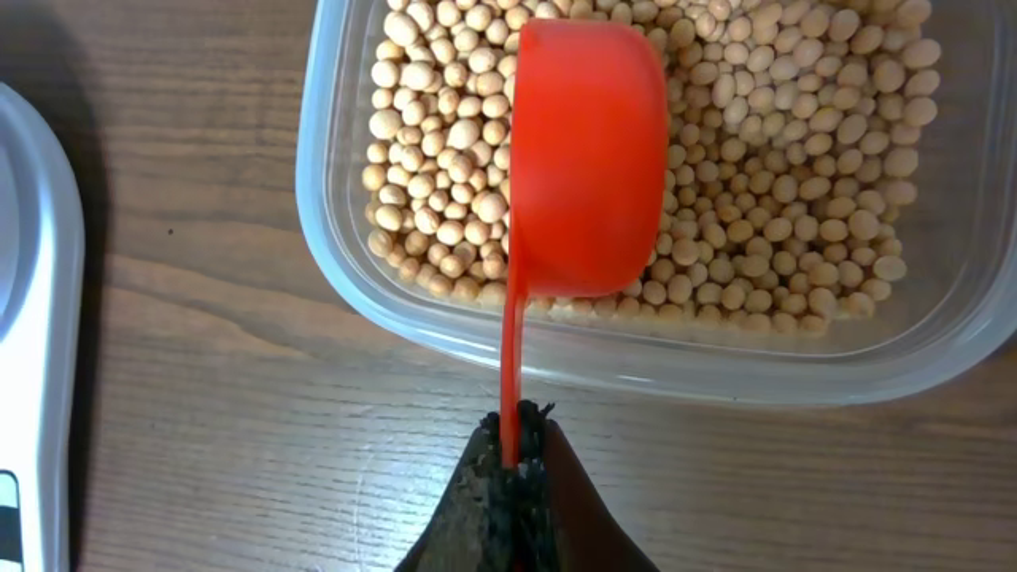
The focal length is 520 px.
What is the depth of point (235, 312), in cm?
21.0
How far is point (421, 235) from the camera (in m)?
0.136
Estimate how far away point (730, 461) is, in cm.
17.8
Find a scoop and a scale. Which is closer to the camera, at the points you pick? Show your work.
Scoop: at (591, 92), depth ≈ 10.3 cm
Scale: at (40, 200), depth ≈ 19.9 cm
Depths: 10.3 < 19.9
Closer to the camera: scoop
